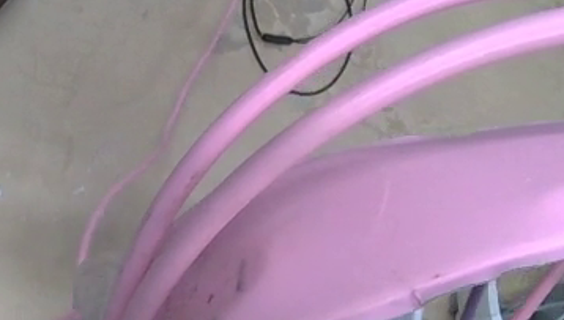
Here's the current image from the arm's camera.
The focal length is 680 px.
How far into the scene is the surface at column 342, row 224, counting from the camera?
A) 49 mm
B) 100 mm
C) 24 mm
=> B
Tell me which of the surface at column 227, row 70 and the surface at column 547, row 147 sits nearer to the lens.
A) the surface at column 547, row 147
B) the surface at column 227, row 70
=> A
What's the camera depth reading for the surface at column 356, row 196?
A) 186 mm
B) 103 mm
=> B
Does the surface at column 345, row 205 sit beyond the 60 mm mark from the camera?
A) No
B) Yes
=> B
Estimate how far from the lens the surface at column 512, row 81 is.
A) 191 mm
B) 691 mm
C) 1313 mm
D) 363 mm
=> B
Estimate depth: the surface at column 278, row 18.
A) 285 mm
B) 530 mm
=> B
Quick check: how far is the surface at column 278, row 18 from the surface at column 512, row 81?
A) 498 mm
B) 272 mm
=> B
